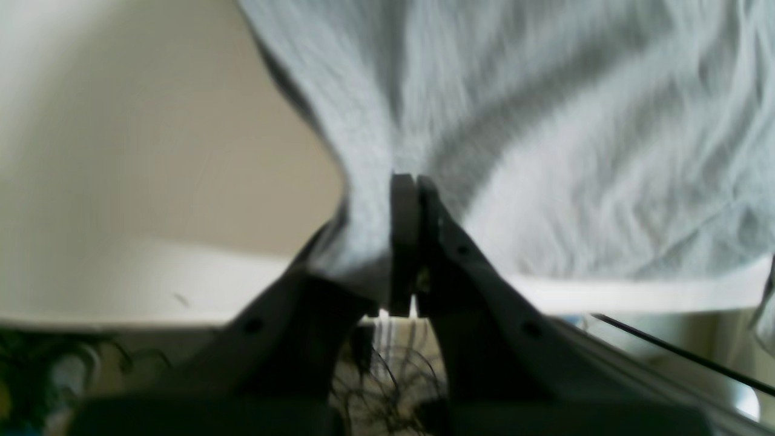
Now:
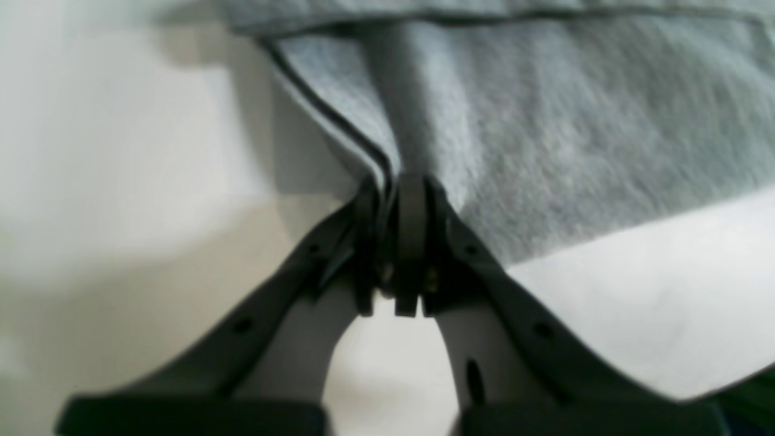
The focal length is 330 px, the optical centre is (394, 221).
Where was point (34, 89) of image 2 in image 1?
out of view
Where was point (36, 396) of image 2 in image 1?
out of view
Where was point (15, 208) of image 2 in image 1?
out of view
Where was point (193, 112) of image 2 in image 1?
out of view
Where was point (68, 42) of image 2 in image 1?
out of view
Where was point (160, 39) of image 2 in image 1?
out of view
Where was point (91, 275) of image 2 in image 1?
out of view
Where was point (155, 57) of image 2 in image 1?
out of view
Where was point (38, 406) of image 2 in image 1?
out of view
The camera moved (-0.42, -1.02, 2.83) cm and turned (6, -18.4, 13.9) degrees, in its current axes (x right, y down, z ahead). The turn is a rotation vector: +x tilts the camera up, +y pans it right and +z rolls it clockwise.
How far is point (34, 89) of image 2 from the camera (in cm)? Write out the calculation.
In image 1: out of view, so can't triangulate
Estimated depth ≈ 11.5 cm
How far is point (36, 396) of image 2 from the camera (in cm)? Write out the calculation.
In image 1: out of view, so can't triangulate
Estimated depth ≈ 11.7 cm
